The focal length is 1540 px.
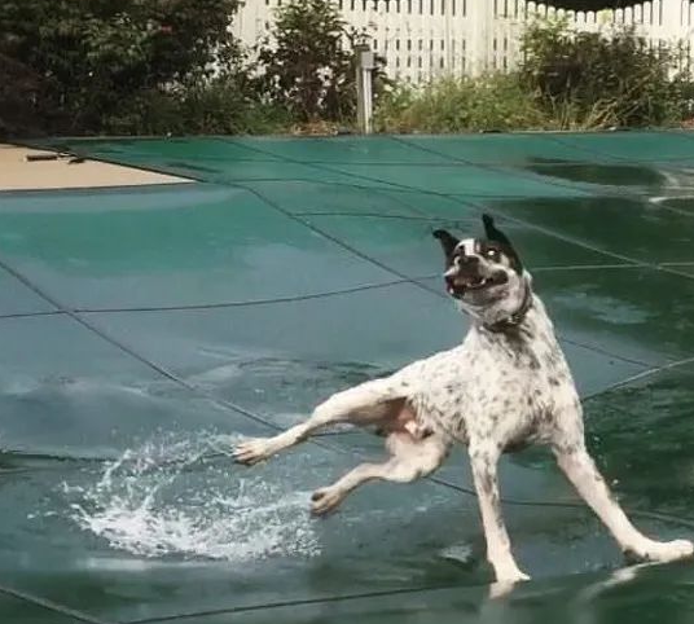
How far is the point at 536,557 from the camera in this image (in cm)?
537

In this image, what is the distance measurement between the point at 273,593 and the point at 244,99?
12235 mm

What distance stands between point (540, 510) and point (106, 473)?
5.90 feet

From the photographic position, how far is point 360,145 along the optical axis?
47.5ft

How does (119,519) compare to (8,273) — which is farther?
(8,273)

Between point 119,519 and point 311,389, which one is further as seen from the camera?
point 311,389

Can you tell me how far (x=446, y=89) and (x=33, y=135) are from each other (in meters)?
5.04

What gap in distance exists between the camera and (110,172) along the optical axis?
1171cm

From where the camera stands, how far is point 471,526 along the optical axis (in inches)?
227

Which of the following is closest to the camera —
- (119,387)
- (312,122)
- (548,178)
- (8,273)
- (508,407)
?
(508,407)

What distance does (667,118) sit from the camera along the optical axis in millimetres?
18526

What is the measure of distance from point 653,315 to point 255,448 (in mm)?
4230

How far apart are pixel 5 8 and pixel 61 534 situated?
32.3ft

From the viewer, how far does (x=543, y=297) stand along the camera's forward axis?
29.6 feet

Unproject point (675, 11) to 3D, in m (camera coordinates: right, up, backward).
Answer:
(4.39, 4.02, -20.66)

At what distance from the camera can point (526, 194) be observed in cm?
1190

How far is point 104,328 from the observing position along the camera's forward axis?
26.2 feet

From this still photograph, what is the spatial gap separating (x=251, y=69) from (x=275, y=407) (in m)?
10.5

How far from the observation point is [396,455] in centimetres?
538

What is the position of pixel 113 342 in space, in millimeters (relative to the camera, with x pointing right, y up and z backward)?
(-1189, -155, -7820)

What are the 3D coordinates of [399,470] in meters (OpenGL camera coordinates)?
(0.18, -0.55, -5.33)

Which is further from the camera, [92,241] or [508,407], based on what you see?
[92,241]

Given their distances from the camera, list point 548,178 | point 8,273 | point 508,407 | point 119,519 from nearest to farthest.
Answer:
point 508,407 → point 119,519 → point 8,273 → point 548,178
